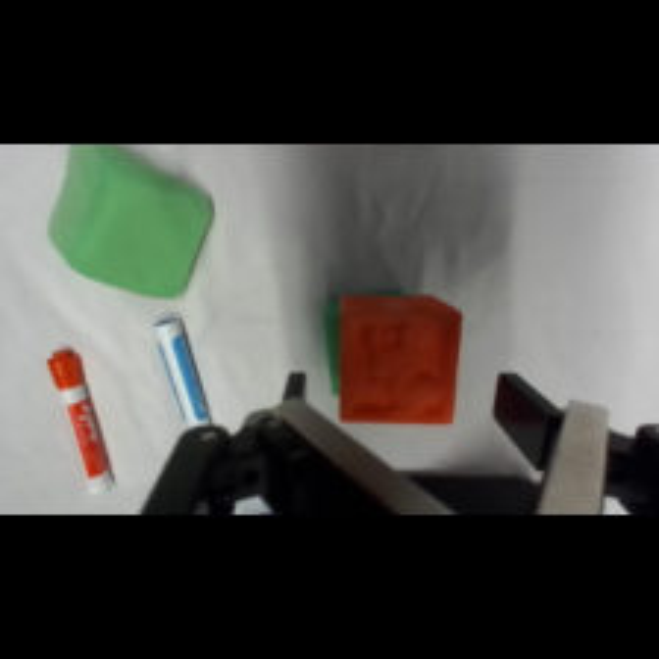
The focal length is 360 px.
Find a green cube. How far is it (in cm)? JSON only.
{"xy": [119, 222], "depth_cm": 20.6}
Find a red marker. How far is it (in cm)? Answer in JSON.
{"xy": [66, 366], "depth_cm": 26.7}
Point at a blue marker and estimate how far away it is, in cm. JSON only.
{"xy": [172, 339], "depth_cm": 25.3}
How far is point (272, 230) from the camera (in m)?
0.244
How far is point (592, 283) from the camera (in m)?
0.244
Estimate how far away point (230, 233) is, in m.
0.245
